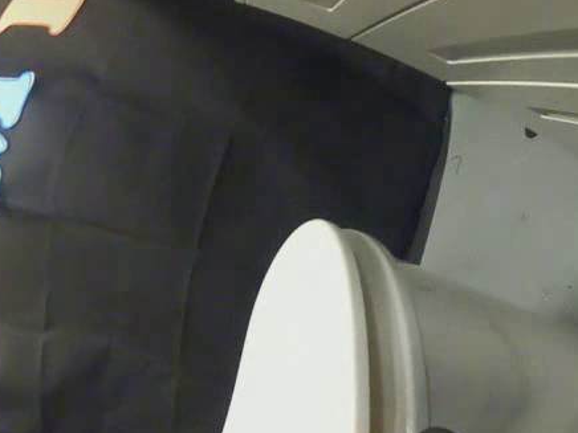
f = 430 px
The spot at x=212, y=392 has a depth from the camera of 104 centimeters.
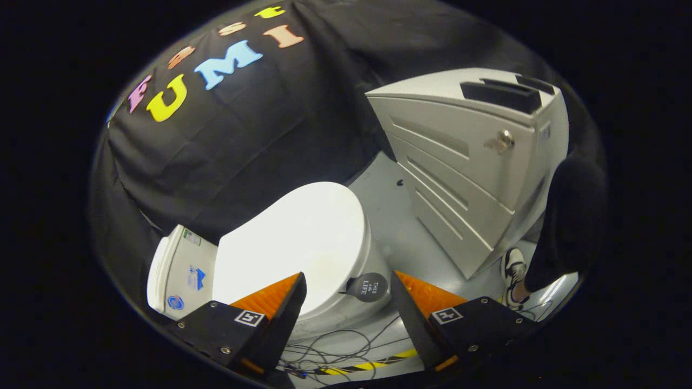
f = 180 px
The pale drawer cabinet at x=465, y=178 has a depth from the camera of 20 centimeters.
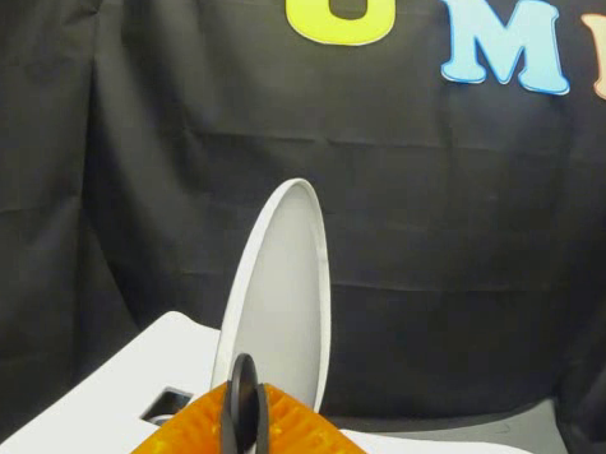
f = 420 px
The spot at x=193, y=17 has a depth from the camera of 101 centimeters.
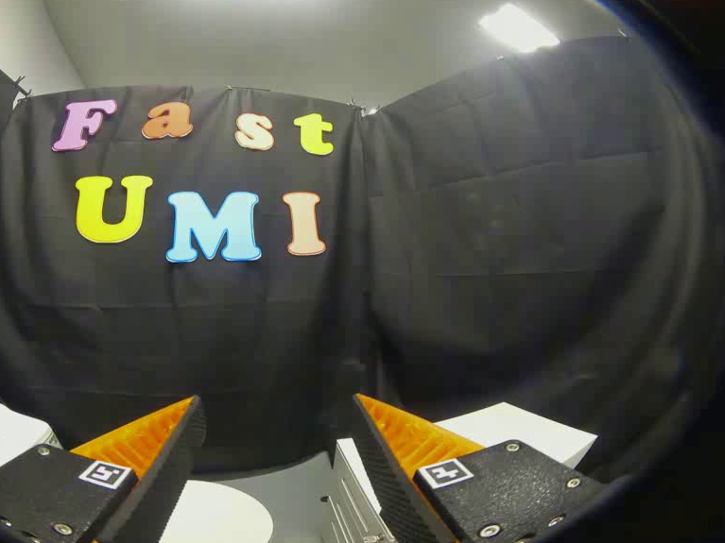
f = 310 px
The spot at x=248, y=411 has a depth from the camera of 104 centimeters.
